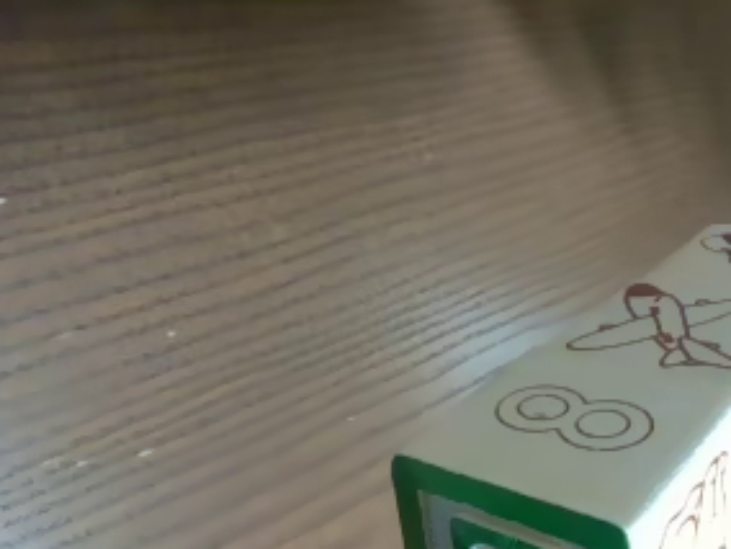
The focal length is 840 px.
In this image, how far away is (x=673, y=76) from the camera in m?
0.303

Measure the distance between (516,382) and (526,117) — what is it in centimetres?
15.0

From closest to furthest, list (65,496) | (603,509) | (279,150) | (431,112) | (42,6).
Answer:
1. (603,509)
2. (42,6)
3. (65,496)
4. (279,150)
5. (431,112)

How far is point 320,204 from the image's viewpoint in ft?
0.631

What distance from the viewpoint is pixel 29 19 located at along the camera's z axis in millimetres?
140

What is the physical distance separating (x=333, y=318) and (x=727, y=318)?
105mm

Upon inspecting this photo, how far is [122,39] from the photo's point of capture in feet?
0.495

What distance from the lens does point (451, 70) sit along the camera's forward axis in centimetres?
21.4

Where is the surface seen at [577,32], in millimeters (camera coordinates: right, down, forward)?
(64, -73, 252)

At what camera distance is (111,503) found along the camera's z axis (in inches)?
6.61

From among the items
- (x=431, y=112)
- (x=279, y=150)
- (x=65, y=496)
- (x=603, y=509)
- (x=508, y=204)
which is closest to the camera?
(x=603, y=509)

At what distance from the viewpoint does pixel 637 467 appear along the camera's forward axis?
0.290 feet

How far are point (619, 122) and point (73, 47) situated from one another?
192 mm

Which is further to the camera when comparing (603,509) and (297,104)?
(297,104)

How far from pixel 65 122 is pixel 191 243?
0.110 feet

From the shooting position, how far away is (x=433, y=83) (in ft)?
0.689

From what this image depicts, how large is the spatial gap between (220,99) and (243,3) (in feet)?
0.060

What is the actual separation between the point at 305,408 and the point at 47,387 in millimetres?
65

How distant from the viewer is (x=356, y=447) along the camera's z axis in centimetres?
21.9

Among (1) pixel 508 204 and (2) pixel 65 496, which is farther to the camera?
(1) pixel 508 204

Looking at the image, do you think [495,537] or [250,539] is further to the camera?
[250,539]

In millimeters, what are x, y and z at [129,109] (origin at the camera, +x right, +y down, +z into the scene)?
(-41, -29, 155)

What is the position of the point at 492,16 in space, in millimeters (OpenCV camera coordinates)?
(34, -67, 221)
